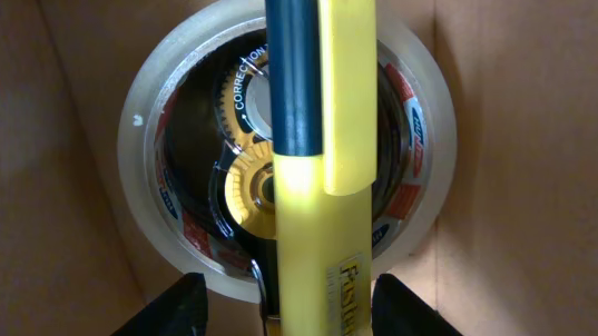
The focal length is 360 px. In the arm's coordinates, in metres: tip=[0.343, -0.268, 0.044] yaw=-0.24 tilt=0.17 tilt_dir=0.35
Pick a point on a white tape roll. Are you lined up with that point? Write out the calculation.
White tape roll: at (233, 18)
Where the gripper would land: (283, 293)
Gap right in the picture ~ -0.009 m
Gap up in the picture ~ 0.068 m
Picture right, in the arm's axes = (cos(yaw), sin(yaw)) = (cos(-0.24), sin(-0.24)) = (0.971, -0.238)
Picture up, in the arm's axes = (-sin(yaw), cos(yaw)) = (0.238, 0.971)
Move = gap right * picture right + gap up * picture up = -0.009 * (0.971, -0.238) + 0.068 * (0.238, 0.971) = (0.007, 0.068) m
New position = tip + move = (0.343, -0.268) + (0.007, 0.068) = (0.350, -0.200) m
Length of the move = sqrt(0.007**2 + 0.068**2) = 0.068 m
Lined up (within 0.02 m)? 0.068 >= 0.02, so no
